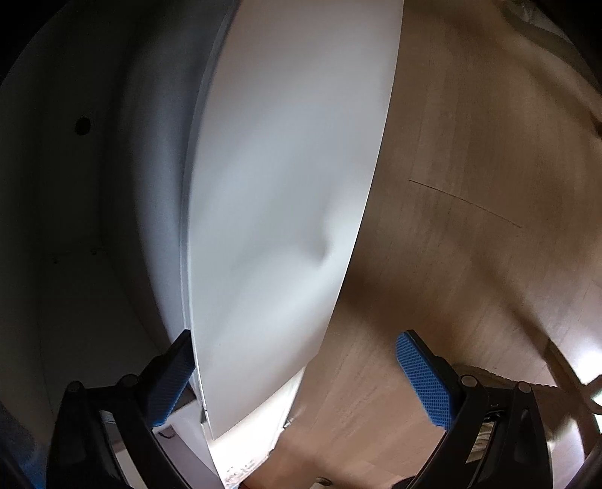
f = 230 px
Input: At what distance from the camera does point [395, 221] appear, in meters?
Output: Estimated at 0.308 meters.
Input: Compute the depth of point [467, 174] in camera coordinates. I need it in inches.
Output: About 9.1 inches from the camera.
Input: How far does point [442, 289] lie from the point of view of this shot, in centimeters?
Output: The camera is 28.4 centimeters from point [442, 289].
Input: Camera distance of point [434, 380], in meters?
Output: I'd say 0.068 meters.
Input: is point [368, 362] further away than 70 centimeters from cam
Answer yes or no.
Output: no
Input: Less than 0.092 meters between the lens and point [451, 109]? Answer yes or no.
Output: no
